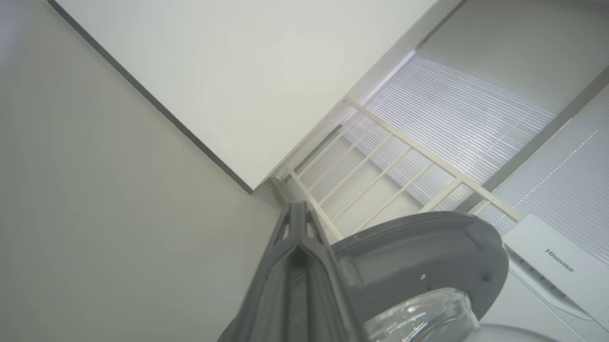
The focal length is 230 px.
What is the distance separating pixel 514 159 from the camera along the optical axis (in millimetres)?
1280

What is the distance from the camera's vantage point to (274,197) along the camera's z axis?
1898 millimetres

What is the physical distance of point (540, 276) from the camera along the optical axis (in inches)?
18.45

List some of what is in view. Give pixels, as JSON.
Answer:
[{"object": "white railing", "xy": [380, 166]}, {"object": "white wall", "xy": [237, 71]}]

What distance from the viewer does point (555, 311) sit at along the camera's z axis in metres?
0.434

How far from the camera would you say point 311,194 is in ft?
5.679
